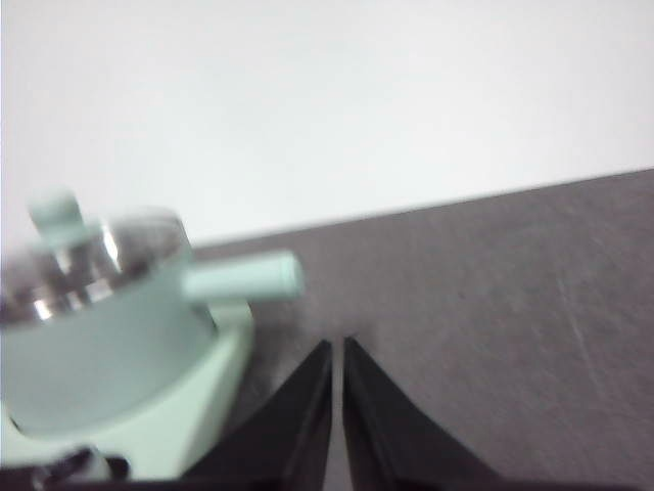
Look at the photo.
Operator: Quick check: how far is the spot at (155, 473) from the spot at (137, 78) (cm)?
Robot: About 61.0cm apart.
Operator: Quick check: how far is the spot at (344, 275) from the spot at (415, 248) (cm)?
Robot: About 10.5cm apart.
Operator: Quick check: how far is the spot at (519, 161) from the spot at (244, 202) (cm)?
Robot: About 44.0cm apart.
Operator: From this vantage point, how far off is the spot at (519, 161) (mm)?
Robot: It's 715mm away.
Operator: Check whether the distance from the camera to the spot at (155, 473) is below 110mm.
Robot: No.
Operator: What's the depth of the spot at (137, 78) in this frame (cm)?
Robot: I'd estimate 69.3cm.
